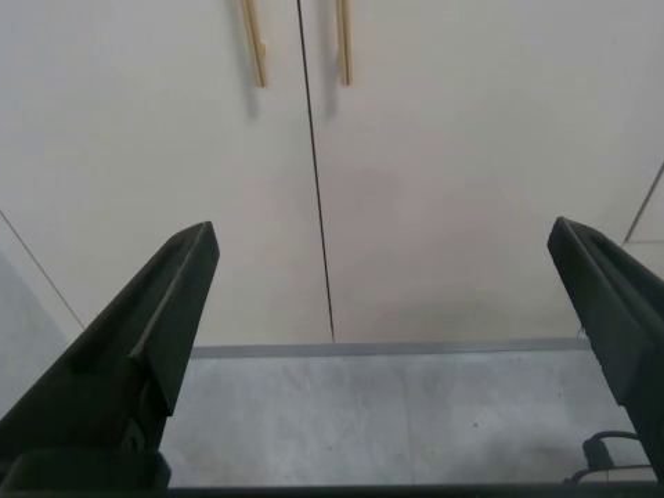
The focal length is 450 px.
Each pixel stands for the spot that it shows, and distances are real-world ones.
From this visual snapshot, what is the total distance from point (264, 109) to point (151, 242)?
244mm

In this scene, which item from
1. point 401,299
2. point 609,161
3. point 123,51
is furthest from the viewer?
point 401,299

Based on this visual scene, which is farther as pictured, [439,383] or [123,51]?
[439,383]

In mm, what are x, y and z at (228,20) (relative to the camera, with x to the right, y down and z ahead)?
(-90, -201, 399)

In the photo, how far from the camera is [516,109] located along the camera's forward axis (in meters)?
0.450

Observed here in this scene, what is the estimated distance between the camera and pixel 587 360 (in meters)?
0.800

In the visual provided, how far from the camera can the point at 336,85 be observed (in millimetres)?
436

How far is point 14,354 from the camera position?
2.020 feet

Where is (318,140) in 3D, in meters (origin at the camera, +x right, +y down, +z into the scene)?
(-0.014, -0.115, 0.476)

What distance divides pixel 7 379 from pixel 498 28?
2.355ft

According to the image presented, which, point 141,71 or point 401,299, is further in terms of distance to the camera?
point 401,299

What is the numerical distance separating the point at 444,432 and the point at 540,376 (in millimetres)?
208

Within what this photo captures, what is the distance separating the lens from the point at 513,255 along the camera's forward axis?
1.925 feet

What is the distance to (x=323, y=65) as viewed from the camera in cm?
42.4

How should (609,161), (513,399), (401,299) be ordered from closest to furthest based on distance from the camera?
(609,161), (401,299), (513,399)

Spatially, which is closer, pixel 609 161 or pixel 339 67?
pixel 339 67

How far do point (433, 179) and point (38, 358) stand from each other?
1.981 ft

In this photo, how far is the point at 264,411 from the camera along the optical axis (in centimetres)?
76.3

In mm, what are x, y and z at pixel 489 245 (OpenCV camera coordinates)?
(204, -5, 575)

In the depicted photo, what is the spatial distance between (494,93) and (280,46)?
0.212m

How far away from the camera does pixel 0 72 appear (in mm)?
439

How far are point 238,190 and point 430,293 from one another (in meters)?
0.305

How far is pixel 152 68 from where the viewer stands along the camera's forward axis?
1.410ft
